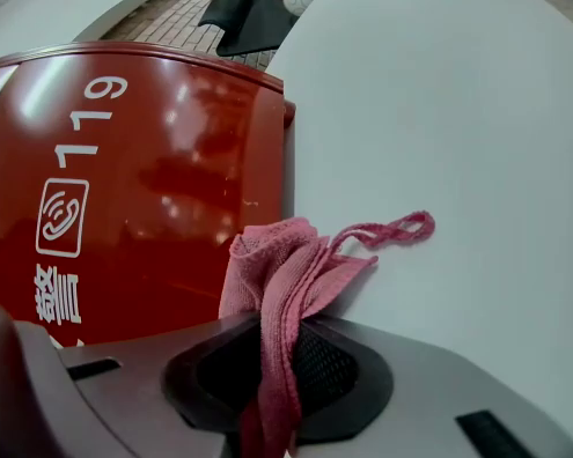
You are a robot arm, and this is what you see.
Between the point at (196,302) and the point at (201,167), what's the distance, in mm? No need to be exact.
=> 87 mm
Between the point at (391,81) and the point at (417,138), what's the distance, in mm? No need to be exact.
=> 49 mm
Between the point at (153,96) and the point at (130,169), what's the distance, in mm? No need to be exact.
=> 61 mm
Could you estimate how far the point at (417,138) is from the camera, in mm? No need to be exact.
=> 75 mm
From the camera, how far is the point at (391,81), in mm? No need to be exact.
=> 85 mm
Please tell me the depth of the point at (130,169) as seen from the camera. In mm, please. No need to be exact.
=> 82 mm
